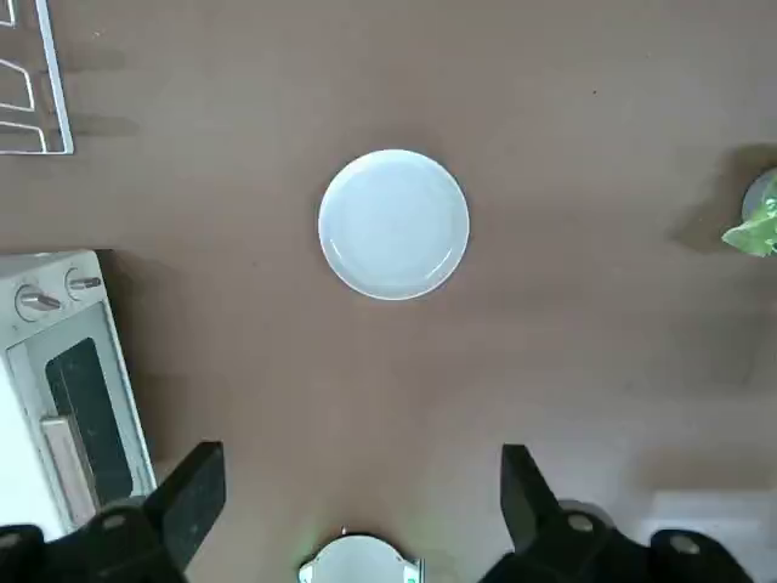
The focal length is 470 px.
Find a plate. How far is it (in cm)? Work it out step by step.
Location: (392, 215)
Endpoints: (318, 224), (469, 224)
Apparent size = 469 - 318 = 151 px
Physical size: about 18.5 cm
Depth = focal length * physical size / apparent size = 470 * 18.5 / 151 = 57.6 cm
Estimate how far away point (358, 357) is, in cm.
64.7
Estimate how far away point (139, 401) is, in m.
0.66
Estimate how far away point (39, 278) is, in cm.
47.7
